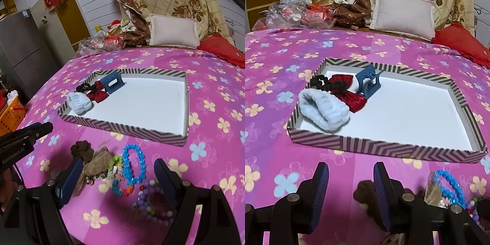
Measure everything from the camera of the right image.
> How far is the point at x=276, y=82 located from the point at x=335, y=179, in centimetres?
27.6 centimetres.
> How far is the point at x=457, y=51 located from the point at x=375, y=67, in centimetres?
55.8 centimetres.
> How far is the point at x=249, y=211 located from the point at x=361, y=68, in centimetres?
36.9 centimetres.
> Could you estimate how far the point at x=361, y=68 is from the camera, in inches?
14.9 inches.
